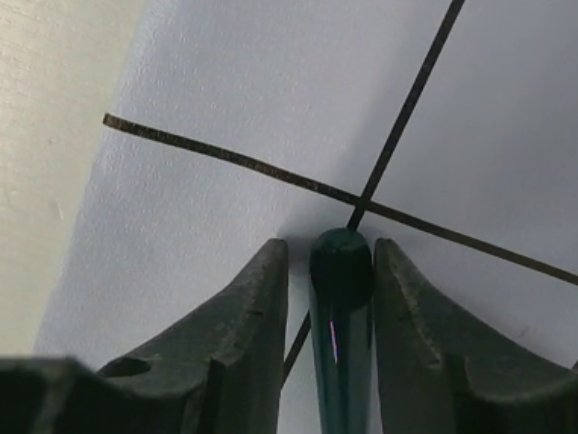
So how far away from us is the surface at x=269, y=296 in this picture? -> About 10.6 centimeters
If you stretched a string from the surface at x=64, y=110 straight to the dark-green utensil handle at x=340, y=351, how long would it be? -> About 8.9 centimeters
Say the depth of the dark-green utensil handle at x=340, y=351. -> About 15.5 centimeters
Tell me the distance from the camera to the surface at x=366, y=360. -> About 16.0 centimeters
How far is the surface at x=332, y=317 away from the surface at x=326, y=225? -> About 2.3 centimeters
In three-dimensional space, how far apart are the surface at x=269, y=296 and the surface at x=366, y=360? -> About 6.4 centimeters
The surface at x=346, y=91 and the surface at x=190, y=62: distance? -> About 3.6 centimeters
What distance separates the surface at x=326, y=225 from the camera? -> About 15.1 centimeters
